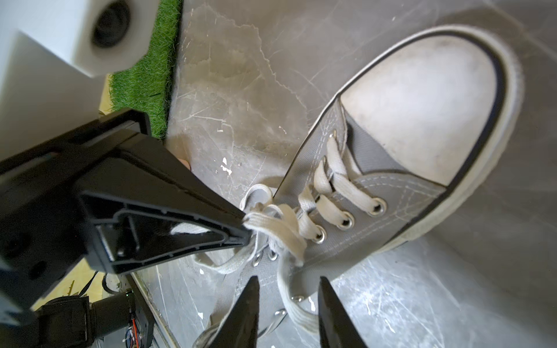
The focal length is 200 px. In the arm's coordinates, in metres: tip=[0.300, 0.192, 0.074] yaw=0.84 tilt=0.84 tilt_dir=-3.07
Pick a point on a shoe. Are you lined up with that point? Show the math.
Shoe: at (405, 143)
Spot straight below the gripper: (310, 271)
Error right in the picture ≈ 0.048 m
Error up in the picture ≈ 0.065 m
Picture right, in the arm's axes = (cos(yaw), sin(yaw)) = (cos(0.84), sin(0.84)) = (0.667, 0.745)
Picture up, in the arm's axes = (-sin(yaw), cos(yaw)) = (-0.745, 0.667)
Move = error right × picture right + error up × picture up = 0.048 × (0.667, 0.745) + 0.065 × (-0.745, 0.667) = (-0.016, 0.079) m
New position = tip + move = (0.300, 0.192) + (-0.016, 0.079) = (0.284, 0.271) m
Length of the move = √((-0.016)² + 0.079²) = 0.081 m
Lined up (within 0.02 m)? 0.081 ≥ 0.02, so no
